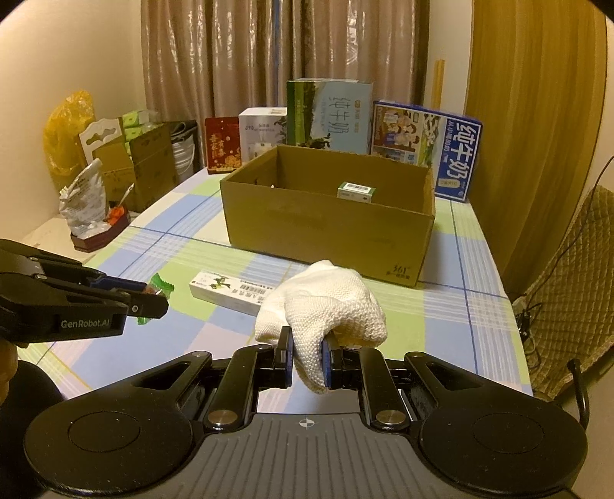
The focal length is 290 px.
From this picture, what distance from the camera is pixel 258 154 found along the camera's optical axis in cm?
72.1

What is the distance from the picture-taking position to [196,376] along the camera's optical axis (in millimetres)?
74

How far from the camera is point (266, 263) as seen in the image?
0.479m

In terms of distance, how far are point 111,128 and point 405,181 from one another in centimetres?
163.1

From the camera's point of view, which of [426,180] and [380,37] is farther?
[380,37]

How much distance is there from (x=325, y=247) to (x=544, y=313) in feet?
2.541

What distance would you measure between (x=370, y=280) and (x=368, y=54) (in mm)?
1361

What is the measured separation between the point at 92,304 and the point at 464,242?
1.974ft

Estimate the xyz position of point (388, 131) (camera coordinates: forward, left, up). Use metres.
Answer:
(0.638, -0.200, 0.333)

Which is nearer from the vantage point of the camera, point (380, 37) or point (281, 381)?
point (281, 381)

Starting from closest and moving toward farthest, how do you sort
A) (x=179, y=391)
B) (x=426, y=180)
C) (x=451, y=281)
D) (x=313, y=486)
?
(x=313, y=486) < (x=179, y=391) < (x=451, y=281) < (x=426, y=180)

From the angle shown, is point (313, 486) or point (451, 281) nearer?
point (313, 486)

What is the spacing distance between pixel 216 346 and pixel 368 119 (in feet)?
1.892

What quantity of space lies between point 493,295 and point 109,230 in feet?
4.186

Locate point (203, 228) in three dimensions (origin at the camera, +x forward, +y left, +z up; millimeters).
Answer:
(561, 214, 75)

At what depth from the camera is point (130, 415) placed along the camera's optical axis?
0.049m

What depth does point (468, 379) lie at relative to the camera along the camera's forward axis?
6.8 centimetres

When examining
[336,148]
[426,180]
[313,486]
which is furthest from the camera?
[336,148]

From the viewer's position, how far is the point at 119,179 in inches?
43.30

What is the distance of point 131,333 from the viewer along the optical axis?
13.42 inches

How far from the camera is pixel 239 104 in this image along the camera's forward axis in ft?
5.014

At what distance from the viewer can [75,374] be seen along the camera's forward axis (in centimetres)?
27.1

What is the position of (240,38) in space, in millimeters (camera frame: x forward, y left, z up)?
(1239, 388, 1308)
